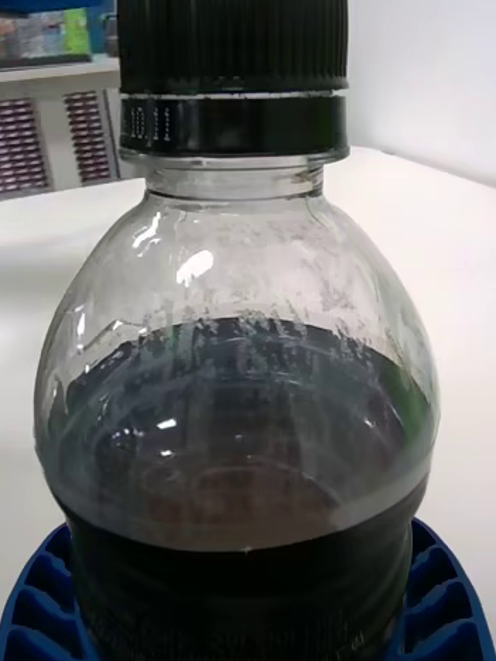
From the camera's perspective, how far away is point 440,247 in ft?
1.719

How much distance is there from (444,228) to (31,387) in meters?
0.425

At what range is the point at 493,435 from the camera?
0.294m

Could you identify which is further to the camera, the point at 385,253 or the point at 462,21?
the point at 462,21

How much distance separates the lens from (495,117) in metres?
0.655

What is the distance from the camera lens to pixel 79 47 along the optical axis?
1529 millimetres

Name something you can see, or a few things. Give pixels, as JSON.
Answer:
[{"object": "bottle", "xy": [238, 449]}]

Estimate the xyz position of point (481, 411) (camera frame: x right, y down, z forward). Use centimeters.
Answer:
(13.1, 4.6, 31.2)

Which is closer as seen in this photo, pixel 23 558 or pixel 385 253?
pixel 23 558

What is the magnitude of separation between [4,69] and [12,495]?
1.325m

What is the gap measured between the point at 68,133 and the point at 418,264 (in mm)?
1264

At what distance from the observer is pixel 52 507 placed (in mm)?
264

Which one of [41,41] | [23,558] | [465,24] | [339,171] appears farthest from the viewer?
[41,41]

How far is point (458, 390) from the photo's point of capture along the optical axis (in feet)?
1.083

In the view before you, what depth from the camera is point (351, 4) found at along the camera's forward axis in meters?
0.845

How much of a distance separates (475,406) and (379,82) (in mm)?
663

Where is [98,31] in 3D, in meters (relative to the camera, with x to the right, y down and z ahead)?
(-0.405, -0.808, 1.496)

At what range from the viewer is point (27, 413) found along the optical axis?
1.086ft
